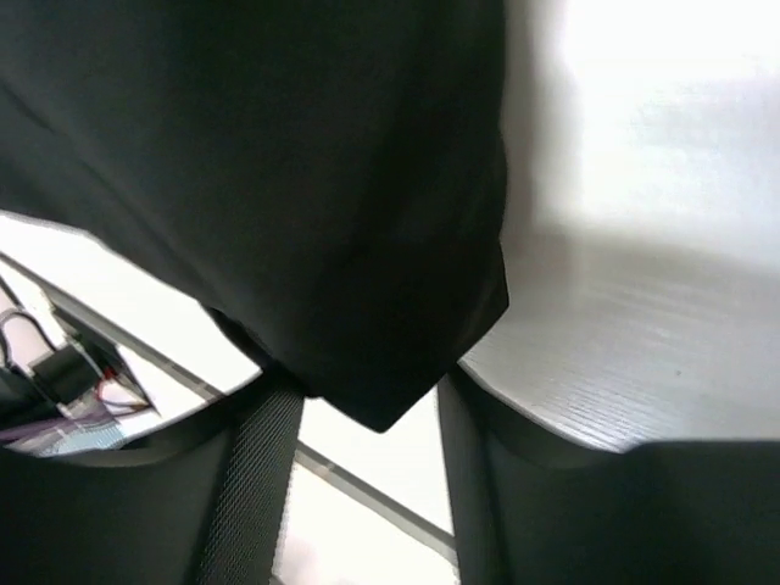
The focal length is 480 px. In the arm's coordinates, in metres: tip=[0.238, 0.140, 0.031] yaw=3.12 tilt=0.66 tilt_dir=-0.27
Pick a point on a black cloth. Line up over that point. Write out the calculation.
Black cloth: at (294, 157)
Going straight down, the gripper lands at: (404, 319)
Gap right in the picture ≈ 0.004 m
Gap up in the picture ≈ 0.075 m
Picture right, in the arm's axes = (cos(yaw), sin(yaw)) = (cos(3.12), sin(3.12)) = (-1.000, 0.022)
Picture up, in the arm's axes = (-sin(yaw), cos(yaw)) = (-0.022, -1.000)
Move = gap right × picture right + gap up × picture up = 0.004 × (-1.000, 0.022) + 0.075 × (-0.022, -1.000) = (-0.006, -0.075) m
Goal = tip + move = (0.238, 0.140) + (-0.006, -0.075) = (0.232, 0.065) m
Distance to move = √((-0.006)² + (-0.075)²) = 0.075 m
Already lined up (within 0.02 m)? 0.075 ≥ 0.02, so no
